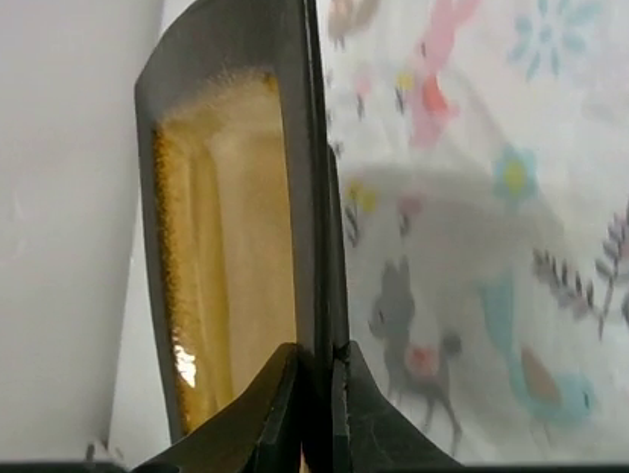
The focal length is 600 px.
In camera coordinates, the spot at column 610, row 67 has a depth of 22.1 centimeters.
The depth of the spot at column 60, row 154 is 65.6 centimeters.
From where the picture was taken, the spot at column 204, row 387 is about 26.1 centimeters away.
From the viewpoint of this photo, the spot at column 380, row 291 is 32.3 centimeters away.
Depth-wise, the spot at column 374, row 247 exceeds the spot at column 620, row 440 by 12.5 centimeters.
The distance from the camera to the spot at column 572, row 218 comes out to 22.9 centimeters.
